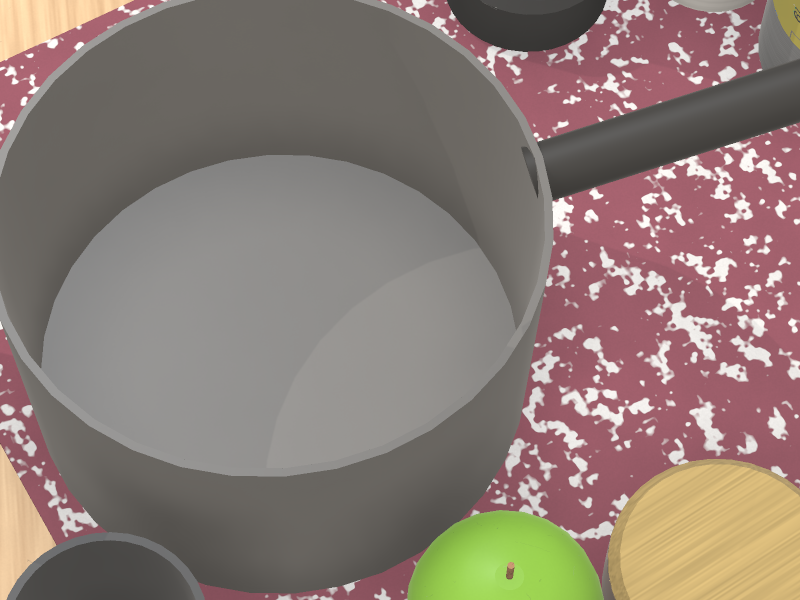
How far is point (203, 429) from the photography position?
895mm

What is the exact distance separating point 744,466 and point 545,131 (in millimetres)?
184

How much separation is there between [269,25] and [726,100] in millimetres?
177

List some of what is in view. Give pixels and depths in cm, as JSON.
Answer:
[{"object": "pot", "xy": [297, 274], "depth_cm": 92.7}]

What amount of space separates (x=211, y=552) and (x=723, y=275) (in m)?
0.243

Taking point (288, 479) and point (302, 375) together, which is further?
point (302, 375)

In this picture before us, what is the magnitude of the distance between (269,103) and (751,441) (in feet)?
0.761

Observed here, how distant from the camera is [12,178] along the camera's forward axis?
83.4cm

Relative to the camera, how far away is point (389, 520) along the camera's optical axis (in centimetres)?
82.7

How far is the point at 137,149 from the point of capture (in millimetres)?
915

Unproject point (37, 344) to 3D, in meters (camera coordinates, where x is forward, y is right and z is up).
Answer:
(0.898, -0.141, -0.017)

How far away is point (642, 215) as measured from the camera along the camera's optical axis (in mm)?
946

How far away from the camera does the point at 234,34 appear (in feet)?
2.883

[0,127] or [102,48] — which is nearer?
[102,48]

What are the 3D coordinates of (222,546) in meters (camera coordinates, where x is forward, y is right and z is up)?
(0.827, -0.063, -0.088)

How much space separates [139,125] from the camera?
904mm

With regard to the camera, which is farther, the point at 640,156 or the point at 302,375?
the point at 302,375

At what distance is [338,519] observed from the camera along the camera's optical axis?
80.7 centimetres
